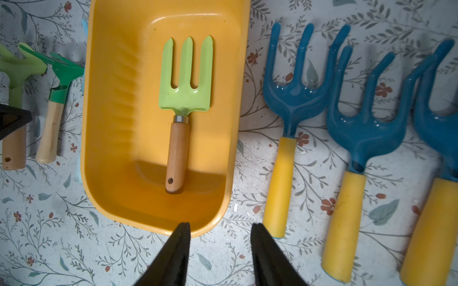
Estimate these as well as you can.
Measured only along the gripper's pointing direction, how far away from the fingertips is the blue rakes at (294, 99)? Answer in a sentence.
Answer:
The gripper's remaining advance to be level with the blue rakes at (294, 99) is 11.8 cm.
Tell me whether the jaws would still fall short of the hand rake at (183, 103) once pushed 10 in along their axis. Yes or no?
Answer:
No.
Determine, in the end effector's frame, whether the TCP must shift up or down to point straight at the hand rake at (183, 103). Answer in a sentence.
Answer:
In the gripper frame, pointing straight at the hand rake at (183, 103) requires the gripper to move up.
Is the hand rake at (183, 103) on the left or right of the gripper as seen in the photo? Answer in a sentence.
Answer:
With respect to the fingers, the hand rake at (183, 103) is located on the left.
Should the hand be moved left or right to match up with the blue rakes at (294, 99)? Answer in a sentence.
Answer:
To grasp the blue rakes at (294, 99), the jaws have to slide right.
